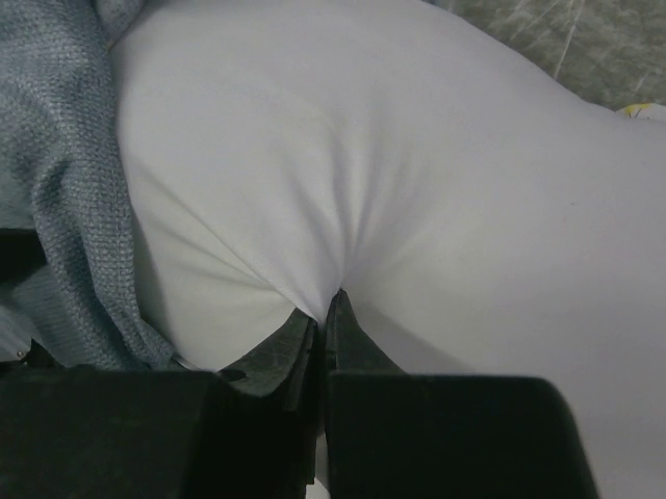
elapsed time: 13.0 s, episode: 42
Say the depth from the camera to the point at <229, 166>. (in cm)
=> ~15.7 centimeters
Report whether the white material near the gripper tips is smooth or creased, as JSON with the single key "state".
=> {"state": "creased"}
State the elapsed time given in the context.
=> 13.0 s
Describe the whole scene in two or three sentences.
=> A dark two-fingered gripper at the bottom of the view is pinching a large piece of plain white fabric, which creases where it is held. A grey-blue textured cloth hangs or lies along the left side. A greyish surface with pale lines shows at the top right.
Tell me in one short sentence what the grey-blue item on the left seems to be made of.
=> It seems to be made of a soft, textured fabric.
